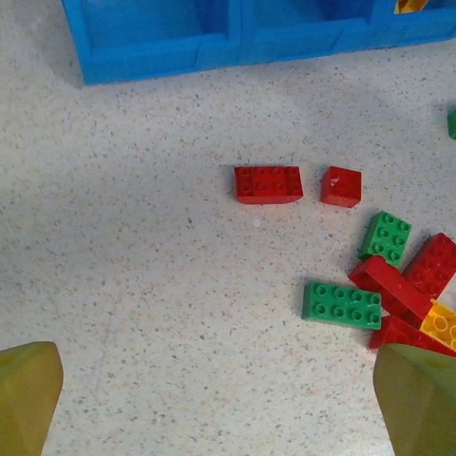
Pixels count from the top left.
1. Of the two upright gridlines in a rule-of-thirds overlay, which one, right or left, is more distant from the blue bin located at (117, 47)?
Right.
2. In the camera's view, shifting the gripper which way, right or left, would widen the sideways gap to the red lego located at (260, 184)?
Left.
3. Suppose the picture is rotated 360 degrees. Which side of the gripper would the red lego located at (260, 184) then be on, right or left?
Right.
